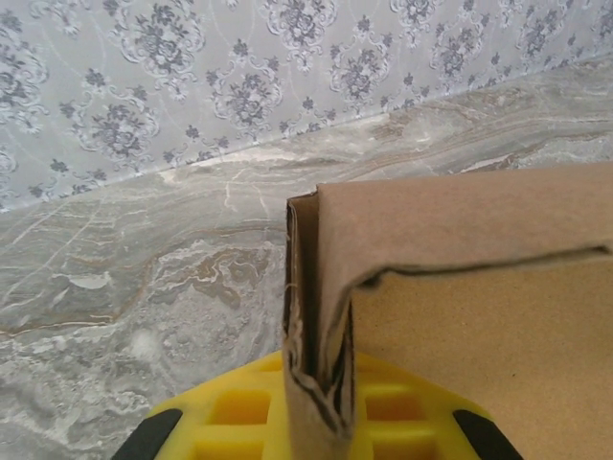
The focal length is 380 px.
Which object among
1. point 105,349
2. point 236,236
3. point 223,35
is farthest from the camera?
point 223,35

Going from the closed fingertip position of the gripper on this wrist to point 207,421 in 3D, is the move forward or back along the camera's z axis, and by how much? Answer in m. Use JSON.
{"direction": "back", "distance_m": 0.033}

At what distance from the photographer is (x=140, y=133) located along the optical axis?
1.081ft

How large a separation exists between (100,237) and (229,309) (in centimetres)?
12.6

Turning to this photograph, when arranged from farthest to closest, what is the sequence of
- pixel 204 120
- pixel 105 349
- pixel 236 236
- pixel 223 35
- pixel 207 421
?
1. pixel 204 120
2. pixel 223 35
3. pixel 236 236
4. pixel 105 349
5. pixel 207 421

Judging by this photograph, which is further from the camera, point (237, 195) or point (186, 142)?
point (186, 142)

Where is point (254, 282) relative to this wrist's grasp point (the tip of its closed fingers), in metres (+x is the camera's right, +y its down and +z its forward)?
(-0.039, -0.001, 0.157)

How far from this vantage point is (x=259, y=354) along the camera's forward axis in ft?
0.706

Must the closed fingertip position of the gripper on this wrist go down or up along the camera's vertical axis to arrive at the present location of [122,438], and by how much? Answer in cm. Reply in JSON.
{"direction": "down", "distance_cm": 7.0}

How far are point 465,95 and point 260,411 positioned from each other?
41.9 centimetres

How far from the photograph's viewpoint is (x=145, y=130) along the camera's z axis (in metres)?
0.329

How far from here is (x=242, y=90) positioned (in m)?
0.339

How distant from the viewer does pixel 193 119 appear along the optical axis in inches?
13.36

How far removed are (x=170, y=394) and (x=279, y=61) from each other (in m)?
0.277

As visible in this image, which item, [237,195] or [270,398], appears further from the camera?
[237,195]

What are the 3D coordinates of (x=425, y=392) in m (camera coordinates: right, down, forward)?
(0.021, 0.030, 0.068)

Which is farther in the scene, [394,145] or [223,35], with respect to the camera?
[394,145]

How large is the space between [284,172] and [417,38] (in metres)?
0.196

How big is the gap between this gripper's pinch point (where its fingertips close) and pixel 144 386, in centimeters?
15.4

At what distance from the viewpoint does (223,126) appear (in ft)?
1.167

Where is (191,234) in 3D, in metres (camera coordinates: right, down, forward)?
(-0.090, 0.003, 0.281)

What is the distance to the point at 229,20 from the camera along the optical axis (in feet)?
0.970

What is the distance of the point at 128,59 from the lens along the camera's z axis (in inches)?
11.29

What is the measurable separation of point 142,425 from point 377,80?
0.389 metres

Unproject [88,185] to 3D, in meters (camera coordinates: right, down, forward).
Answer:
(-0.205, -0.042, 0.343)

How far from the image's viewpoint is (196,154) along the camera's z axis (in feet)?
1.200

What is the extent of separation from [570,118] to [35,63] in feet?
1.523
